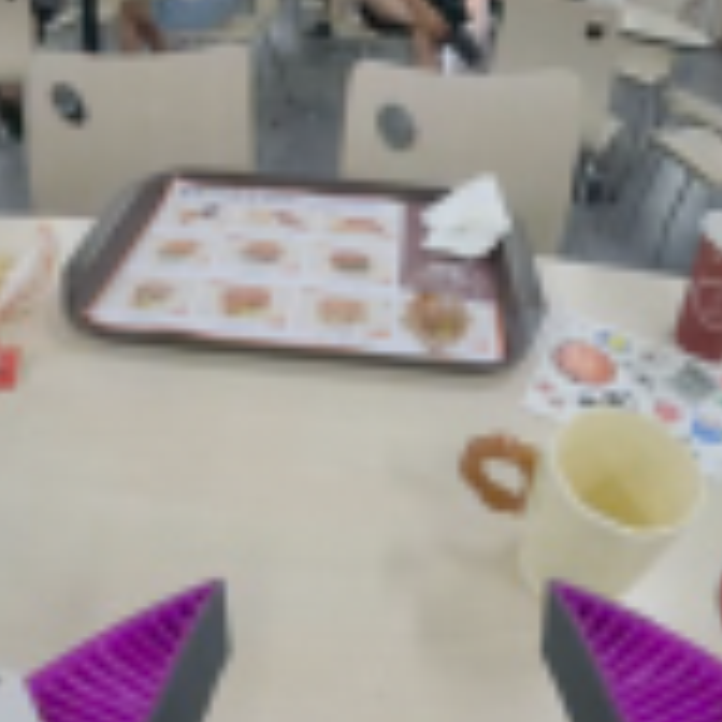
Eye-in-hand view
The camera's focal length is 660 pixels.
Which sits in front relative to the camera, pixel (545, 282) or pixel (455, 590)? Reply in plain English.
=> I'd say pixel (455, 590).
distance from camera to pixel (11, 116), in inches? Reply in plain English.
=> Roughly 93.5 inches.
Compared to pixel (184, 349), how much farther from the lens is pixel (244, 86), in inches? Reply in plain English.
=> By about 11.6 inches.
I need to know if pixel (560, 500) is closer than 7 inches to the camera.
=> no
At what distance from the camera does pixel (184, 11) appear, in inches? Reply in plain English.
=> Approximately 92.5 inches.
I need the actual distance from pixel (184, 11) to pixel (244, 86), not the on-screen one. Answer in inches. Reply in plain English.
=> Looks like 76.6 inches.
